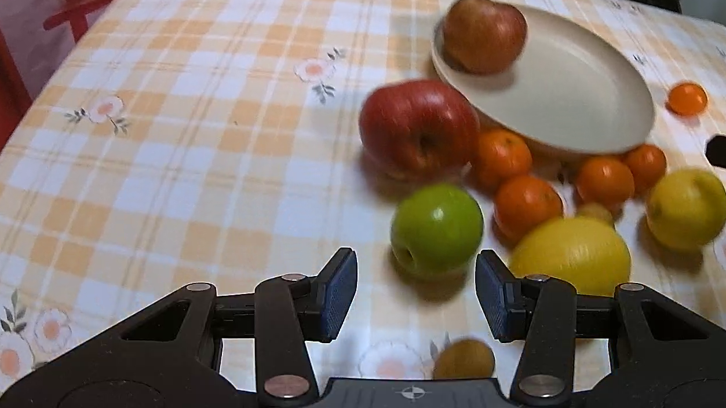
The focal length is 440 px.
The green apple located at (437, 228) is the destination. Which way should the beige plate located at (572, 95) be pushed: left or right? Left.
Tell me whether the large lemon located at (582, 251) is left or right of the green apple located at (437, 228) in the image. Right.
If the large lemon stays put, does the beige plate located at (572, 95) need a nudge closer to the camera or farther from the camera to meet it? Closer.
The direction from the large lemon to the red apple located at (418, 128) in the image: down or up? Up.
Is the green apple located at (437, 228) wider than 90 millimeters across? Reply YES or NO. NO.
